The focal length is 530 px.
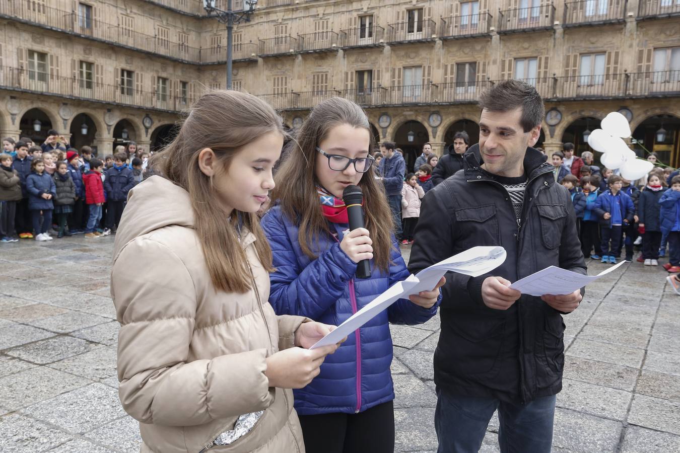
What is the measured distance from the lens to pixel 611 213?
30.7 feet

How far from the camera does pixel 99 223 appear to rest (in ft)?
38.3

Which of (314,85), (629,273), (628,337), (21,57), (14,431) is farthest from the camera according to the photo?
(314,85)

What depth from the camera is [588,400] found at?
325 centimetres

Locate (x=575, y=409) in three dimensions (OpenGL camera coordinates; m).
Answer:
(1.39, -1.08, -3.12)

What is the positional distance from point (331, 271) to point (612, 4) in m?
23.2

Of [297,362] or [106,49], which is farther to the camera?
[106,49]

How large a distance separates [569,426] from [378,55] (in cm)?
2331

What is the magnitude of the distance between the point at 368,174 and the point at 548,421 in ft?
3.52

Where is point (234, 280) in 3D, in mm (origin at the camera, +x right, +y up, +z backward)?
(-240, -123, -1205)

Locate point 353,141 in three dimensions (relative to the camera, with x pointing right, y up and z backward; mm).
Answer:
(43, 273, -1694)

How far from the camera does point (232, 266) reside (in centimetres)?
122

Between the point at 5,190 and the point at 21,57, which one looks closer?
the point at 5,190

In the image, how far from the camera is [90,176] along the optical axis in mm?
10391

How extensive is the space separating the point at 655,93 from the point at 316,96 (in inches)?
566

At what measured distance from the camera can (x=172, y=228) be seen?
114cm

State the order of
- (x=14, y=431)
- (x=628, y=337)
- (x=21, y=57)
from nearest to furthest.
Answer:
(x=14, y=431)
(x=628, y=337)
(x=21, y=57)

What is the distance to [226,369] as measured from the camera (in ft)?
3.60

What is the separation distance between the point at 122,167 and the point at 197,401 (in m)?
11.0

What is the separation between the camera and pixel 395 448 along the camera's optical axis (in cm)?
262

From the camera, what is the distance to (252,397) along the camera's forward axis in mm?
1104

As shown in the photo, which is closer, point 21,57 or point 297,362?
point 297,362

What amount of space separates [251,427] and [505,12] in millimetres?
23818
